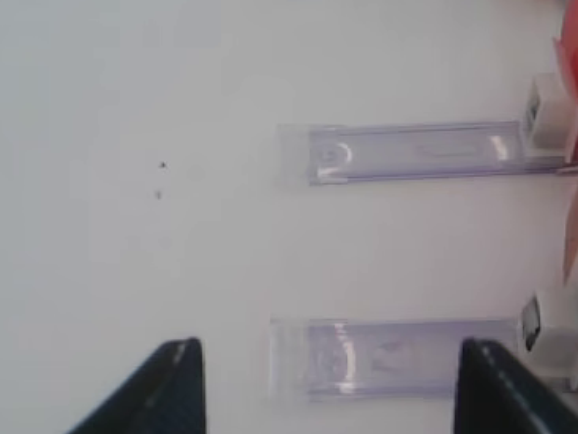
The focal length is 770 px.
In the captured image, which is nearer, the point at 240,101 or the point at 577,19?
the point at 577,19

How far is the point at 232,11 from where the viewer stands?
18.60 inches

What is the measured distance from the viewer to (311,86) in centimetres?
43.1

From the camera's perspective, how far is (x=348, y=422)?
32.3 centimetres

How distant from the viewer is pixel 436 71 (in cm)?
42.7

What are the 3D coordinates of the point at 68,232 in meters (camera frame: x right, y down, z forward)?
(-0.110, 0.008, 0.393)

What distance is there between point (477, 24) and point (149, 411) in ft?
1.300

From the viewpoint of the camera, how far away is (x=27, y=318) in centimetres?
36.8

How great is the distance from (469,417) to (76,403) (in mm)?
265

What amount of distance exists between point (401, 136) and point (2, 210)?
0.686ft

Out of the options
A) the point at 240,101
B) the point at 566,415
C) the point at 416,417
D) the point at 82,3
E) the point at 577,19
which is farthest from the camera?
the point at 82,3

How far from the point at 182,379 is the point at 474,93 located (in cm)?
34.3

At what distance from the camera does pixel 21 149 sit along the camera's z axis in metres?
0.426

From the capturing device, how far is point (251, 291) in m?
0.362

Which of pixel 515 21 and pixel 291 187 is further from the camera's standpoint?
pixel 515 21

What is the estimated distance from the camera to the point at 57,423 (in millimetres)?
337

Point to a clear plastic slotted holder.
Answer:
(401, 360)

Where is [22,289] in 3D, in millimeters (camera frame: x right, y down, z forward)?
(-126, 34, 377)
